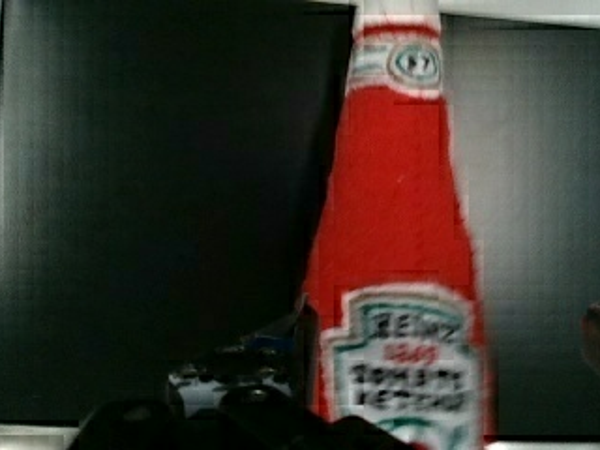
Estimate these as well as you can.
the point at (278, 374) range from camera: 4 inches
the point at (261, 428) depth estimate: 4 inches
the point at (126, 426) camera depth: 4 inches
